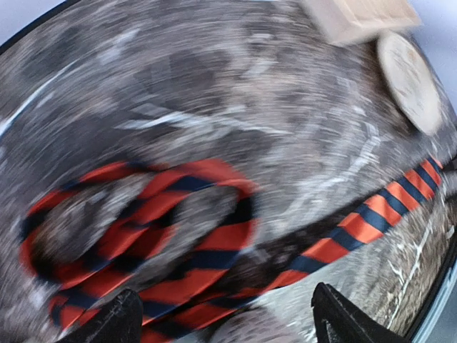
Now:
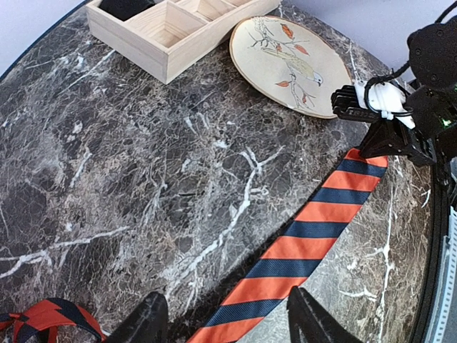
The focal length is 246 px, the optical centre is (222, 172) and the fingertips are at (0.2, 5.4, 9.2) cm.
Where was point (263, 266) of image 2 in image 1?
[362, 212]
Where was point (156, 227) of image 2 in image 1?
[308, 144]
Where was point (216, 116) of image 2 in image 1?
[362, 90]
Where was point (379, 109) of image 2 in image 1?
out of view
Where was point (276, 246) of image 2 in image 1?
[374, 201]
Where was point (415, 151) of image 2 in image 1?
out of view
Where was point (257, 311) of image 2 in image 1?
[348, 245]
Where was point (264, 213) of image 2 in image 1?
[371, 174]
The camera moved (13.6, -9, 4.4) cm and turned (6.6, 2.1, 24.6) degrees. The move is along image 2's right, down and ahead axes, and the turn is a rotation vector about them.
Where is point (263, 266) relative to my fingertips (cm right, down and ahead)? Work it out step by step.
Match in image 1: (362, 212)
Lens distortion: too large to triangulate
Depth ≈ 22.5 cm
Right of the camera ≈ 4.0 cm
Down from the camera ≈ 9.2 cm
Offset = (right, down, depth) − fingertips = (4.0, 9.2, 22.5) − (0.2, 5.4, 9.2) = (3.8, 3.8, 13.3) cm
Is that point where the fingertips would close? no
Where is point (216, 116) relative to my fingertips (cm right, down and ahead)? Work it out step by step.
Match in image 1: (362, 90)
Lens distortion: too large to triangulate
Depth ≈ 28.1 cm
Right of the camera = (x − centre x) × depth / focal length = (216 − 222) × 28.1 / 246 = -0.7 cm
Down from the camera = (y − centre y) × depth / focal length = (116 − 172) × 28.1 / 246 = -6.4 cm
Offset = (right, down, depth) − fingertips = (-0.7, -6.4, 28.1) − (0.2, 5.4, 9.2) = (-0.9, -11.8, 18.9) cm
Is that point where the fingertips would close? no
